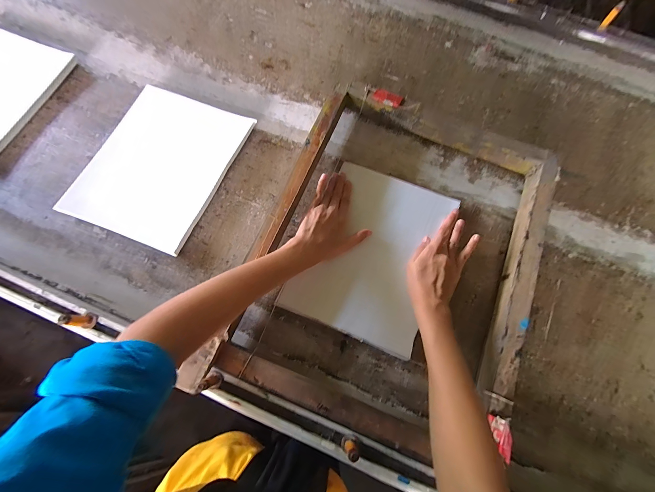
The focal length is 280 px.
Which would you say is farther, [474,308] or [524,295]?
[474,308]

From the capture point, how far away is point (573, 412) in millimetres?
405

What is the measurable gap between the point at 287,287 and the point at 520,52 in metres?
0.689

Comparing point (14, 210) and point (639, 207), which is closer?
point (14, 210)

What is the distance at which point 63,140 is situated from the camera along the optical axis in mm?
496

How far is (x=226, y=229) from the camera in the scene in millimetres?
464

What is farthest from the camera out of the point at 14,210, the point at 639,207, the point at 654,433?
the point at 639,207

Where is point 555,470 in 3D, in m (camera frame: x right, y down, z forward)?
(0.313, 0.308, 0.385)

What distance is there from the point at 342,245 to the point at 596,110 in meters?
0.597

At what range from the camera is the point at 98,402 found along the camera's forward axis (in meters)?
0.197

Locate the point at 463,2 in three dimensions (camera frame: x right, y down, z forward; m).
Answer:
(0.301, -0.540, 0.624)

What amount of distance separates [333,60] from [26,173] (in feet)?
1.942

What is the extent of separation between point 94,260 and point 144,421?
33.1cm

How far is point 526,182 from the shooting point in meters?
0.488

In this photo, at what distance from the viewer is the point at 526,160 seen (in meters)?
0.476

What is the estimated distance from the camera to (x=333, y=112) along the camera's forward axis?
481 millimetres

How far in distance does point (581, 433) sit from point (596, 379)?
0.265 feet

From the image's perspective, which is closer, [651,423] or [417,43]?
[651,423]

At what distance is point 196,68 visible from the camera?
55.3 cm

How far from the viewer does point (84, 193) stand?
44.7 cm

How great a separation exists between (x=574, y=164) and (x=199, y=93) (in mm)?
729

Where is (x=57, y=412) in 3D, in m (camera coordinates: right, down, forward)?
(-0.181, 0.112, 0.188)

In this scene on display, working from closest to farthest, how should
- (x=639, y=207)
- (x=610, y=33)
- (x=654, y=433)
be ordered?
(x=654, y=433) → (x=639, y=207) → (x=610, y=33)
